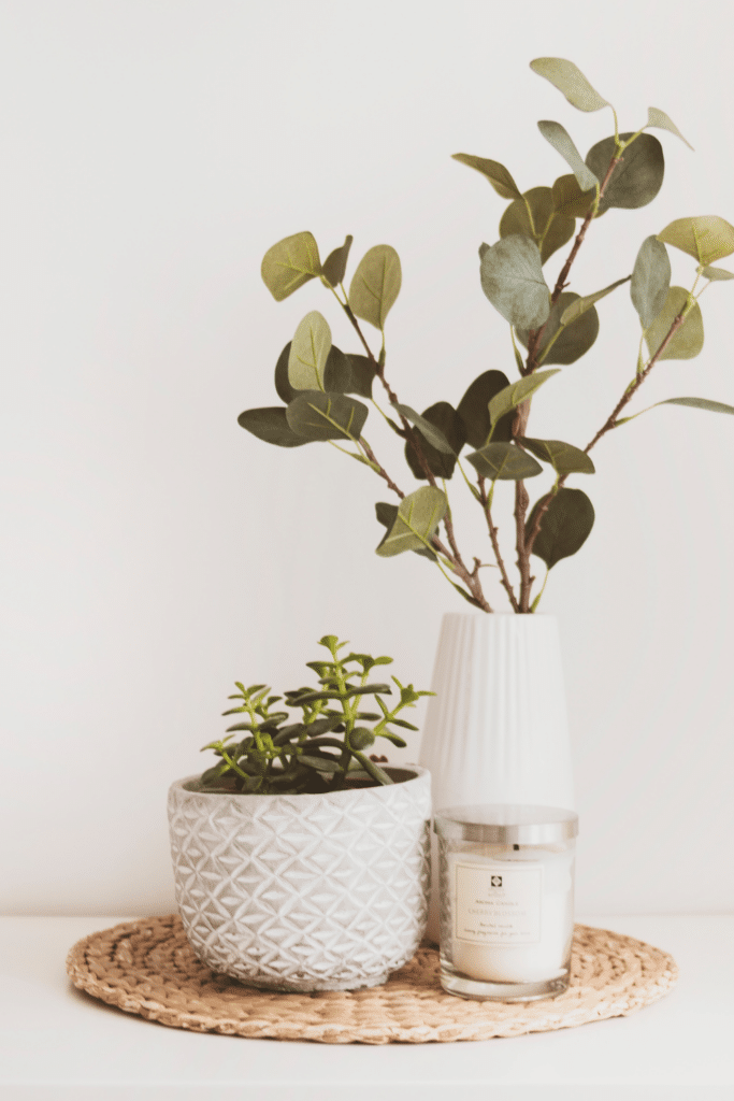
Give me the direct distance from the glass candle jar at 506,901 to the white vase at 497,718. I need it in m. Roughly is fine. 0.13 m
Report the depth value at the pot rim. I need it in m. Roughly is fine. 0.90 m
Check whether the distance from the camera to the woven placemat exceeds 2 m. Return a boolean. False
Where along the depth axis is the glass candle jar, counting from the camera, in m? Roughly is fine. 0.90 m
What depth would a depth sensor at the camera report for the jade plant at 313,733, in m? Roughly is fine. 0.94 m
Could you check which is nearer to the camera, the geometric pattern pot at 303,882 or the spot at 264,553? The geometric pattern pot at 303,882
